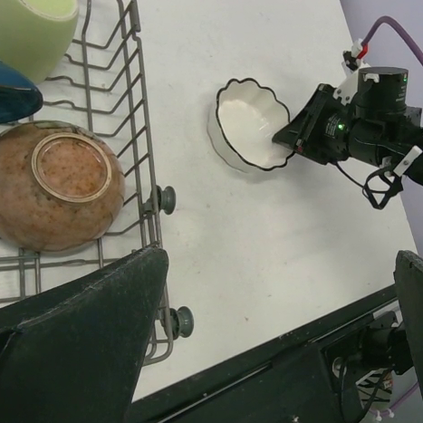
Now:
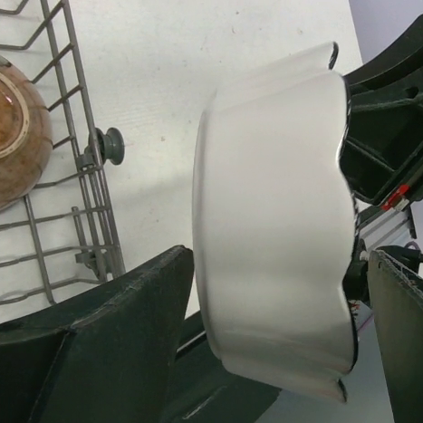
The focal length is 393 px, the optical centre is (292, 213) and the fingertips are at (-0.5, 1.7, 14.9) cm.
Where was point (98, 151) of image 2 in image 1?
[156, 202]
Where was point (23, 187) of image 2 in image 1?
[99, 227]
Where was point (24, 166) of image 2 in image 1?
[103, 210]
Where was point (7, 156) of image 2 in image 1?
[93, 200]
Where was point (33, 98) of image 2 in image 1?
[115, 165]
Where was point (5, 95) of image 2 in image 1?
[98, 159]
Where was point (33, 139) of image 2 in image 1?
[112, 191]
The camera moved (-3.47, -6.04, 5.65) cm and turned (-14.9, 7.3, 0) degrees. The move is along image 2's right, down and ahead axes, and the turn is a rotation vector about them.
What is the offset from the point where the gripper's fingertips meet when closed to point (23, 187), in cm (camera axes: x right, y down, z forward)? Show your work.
In image 1: (99, 227)
Lens distortion: small
Corrected for the turn = (99, 227) rotated by (14.9, -7.3, 0) degrees = (26, 120)
Parallax in y = 120 − 187 = -67 px
Pixels from centre = 120 − 213 = -93 px
Depth = (focal length × move down − pixels from centre × move ahead) / parallax = (393 × (-6.04) − (-93) × 5.65) / (-67) = (-2373.72 − (-525.45)) / (-67) = -1848.27 / (-67) = 27.6 cm
Right of the camera ≈ -19.2 cm
Down from the camera ≈ -1.9 cm
Offset = (right, down, depth) − fingertips = (-19.2, -1.9, 27.6) − (-0.5, 1.7, 14.9) = (-18.7, -3.6, 12.7) cm
Would the fingertips close on that exact spot? no
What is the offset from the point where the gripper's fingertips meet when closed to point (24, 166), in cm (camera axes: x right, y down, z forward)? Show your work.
In image 1: (103, 210)
Lens distortion: small
Corrected for the turn = (103, 210) rotated by (14.9, -7.3, 0) degrees = (28, 101)
Parallax in y = 101 − 166 = -65 px
Pixels from centre = 101 − 213 = -112 px
Depth = (focal length × move down − pixels from centre × move ahead) / parallax = (393 × (-6.04) − (-112) × 5.65) / (-65) = (-2373.72 − (-632.8)) / (-65) = -1740.92 / (-65) = 26.8 cm
Right of the camera ≈ -18.5 cm
Down from the camera ≈ -3.3 cm
Offset = (right, down, depth) − fingertips = (-18.5, -3.3, 26.8) − (-0.5, 1.7, 14.9) = (-18.0, -5.0, 11.9) cm
Would the fingertips close on that exact spot? no
